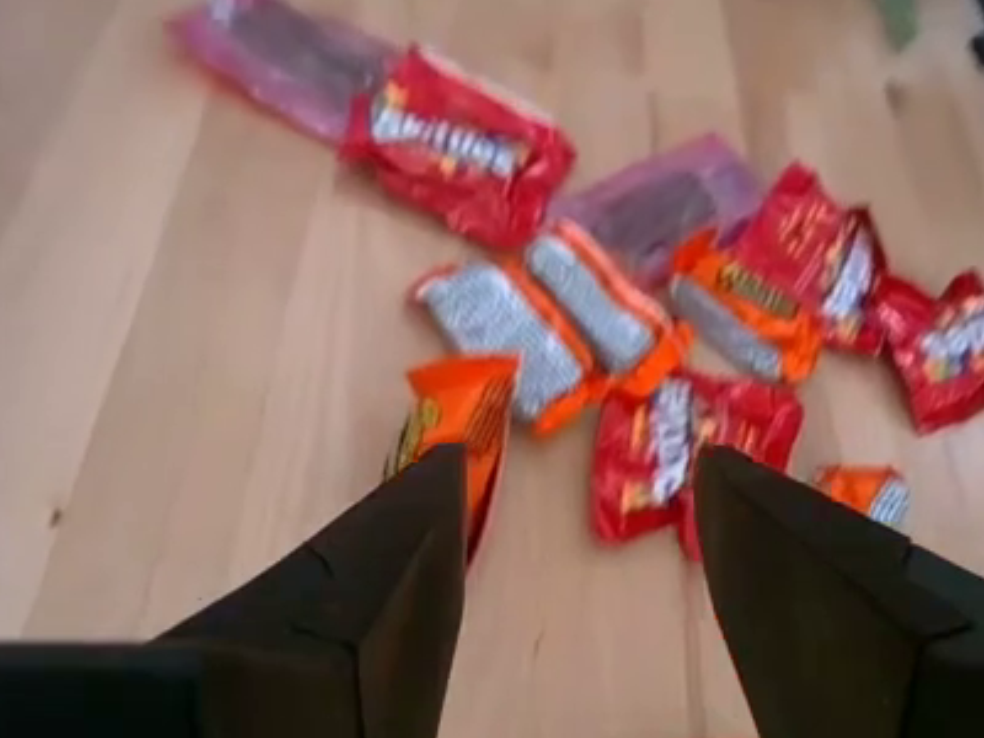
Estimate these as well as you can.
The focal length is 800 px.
Estimate how far from the lens the red packet @ 471,153 is.
1. 316 mm
2. 70 mm
3. 674 mm
4. 148 mm
1. 316 mm
Can the hand, opened 60 mm, get around the red packet @ 471,153?
1. Yes
2. No
2. No
Compute the depth of the pinkish-mauve pack @ 301,60 in camera coordinates.
1. 212 mm
2. 137 mm
3. 328 mm
4. 89 mm
3. 328 mm
